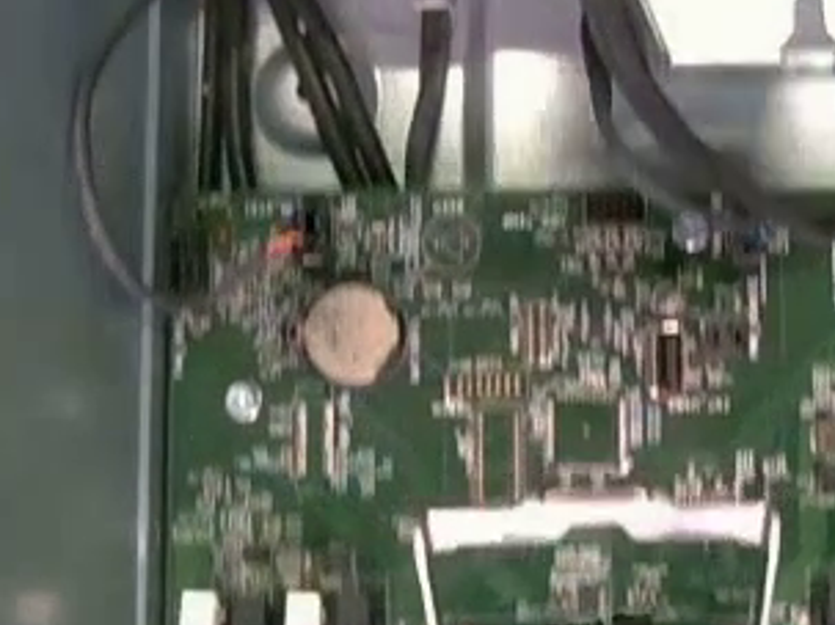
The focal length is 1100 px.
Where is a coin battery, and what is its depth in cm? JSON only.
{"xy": [356, 331], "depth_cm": 22.6}
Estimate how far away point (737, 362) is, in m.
0.229
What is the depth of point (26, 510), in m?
0.177
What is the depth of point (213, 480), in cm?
23.0
